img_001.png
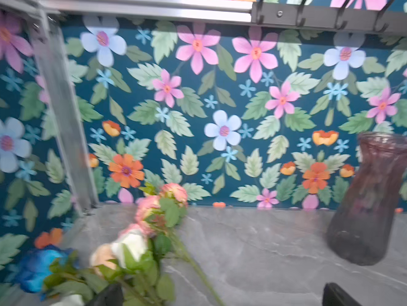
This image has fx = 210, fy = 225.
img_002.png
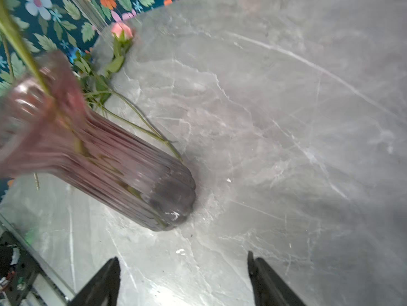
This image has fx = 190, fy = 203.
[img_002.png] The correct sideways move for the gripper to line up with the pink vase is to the left.
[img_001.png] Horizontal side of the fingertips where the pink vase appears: right
